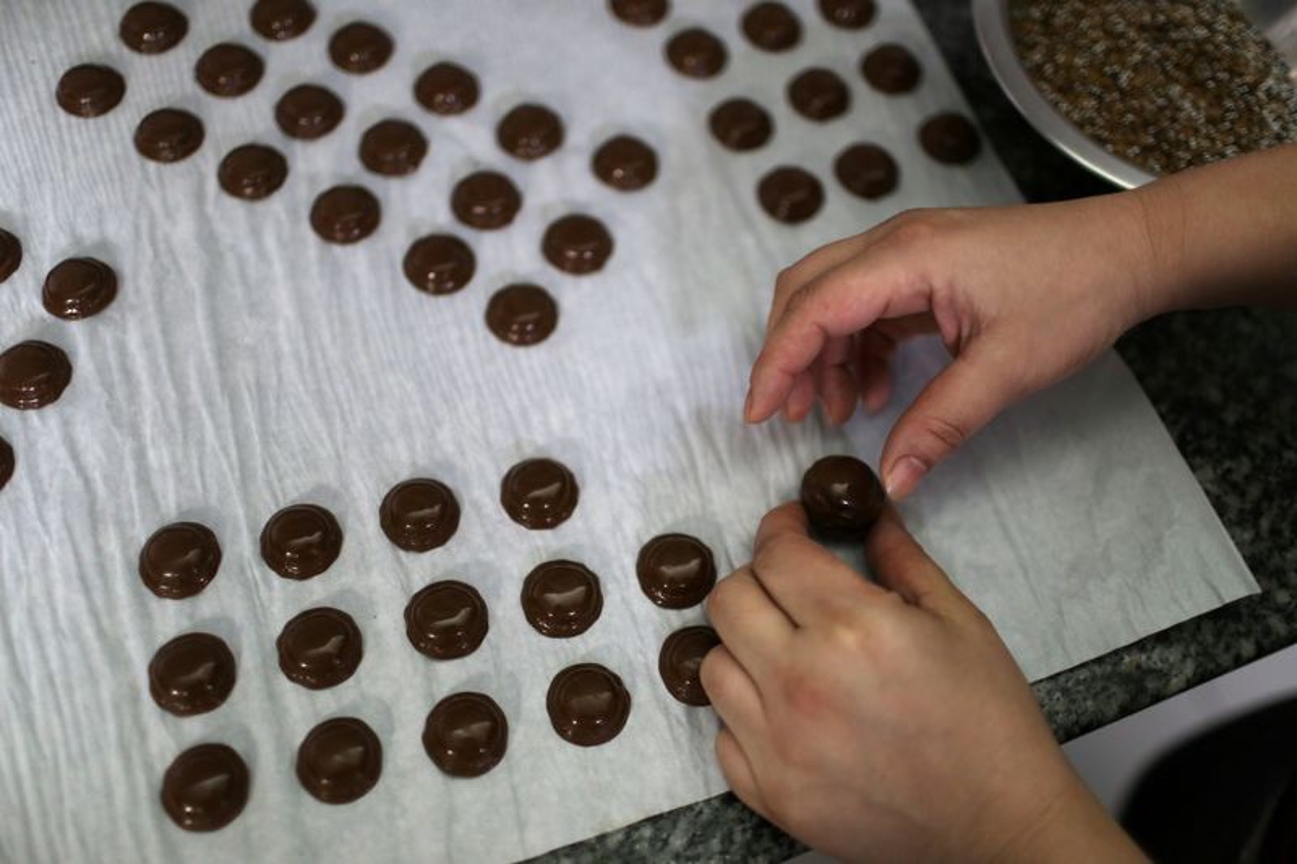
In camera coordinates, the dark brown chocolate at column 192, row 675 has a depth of 564 mm.
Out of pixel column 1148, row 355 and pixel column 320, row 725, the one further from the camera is pixel column 1148, row 355.
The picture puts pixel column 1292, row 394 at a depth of 654 mm.
